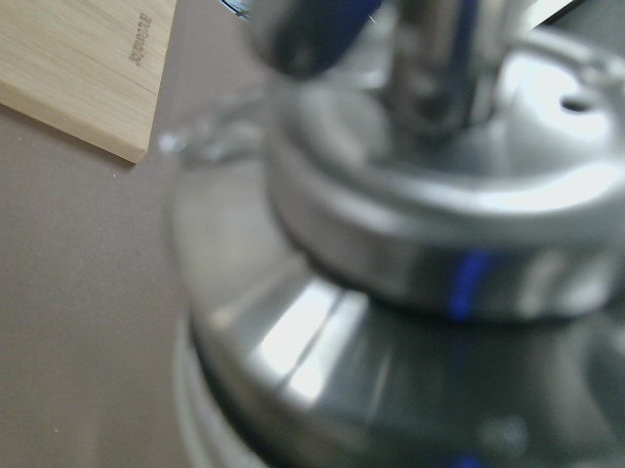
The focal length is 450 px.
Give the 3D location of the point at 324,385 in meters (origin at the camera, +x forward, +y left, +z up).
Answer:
(0.159, -0.004, -0.054)

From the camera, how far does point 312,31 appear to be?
0.190m

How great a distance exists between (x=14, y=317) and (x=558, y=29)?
68.9cm

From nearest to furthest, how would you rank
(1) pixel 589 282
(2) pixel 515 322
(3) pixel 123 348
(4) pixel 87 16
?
(2) pixel 515 322
(1) pixel 589 282
(3) pixel 123 348
(4) pixel 87 16

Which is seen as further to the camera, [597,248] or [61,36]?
[61,36]

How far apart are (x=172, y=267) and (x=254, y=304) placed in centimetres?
14.7

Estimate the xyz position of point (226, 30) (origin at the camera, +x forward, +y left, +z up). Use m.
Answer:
(0.515, 0.100, 0.231)

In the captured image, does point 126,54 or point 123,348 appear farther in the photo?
point 126,54

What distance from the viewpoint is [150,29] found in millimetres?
394

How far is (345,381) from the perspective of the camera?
0.525 ft

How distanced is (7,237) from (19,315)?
46 millimetres

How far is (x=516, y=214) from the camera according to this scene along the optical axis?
232mm

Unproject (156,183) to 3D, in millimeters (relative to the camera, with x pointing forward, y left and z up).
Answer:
(341, 118, 37)

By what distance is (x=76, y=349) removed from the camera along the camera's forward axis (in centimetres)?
24.8

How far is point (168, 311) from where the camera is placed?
29.8 cm

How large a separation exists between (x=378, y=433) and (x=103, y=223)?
22.7 centimetres

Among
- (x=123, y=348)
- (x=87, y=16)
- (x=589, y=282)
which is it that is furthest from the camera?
(x=87, y=16)

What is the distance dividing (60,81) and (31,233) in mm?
111

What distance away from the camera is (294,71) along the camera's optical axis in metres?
0.206

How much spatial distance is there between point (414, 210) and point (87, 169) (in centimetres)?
22.0

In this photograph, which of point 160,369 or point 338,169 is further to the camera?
point 160,369

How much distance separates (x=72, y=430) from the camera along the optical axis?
228 millimetres

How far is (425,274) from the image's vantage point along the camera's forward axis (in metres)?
0.212
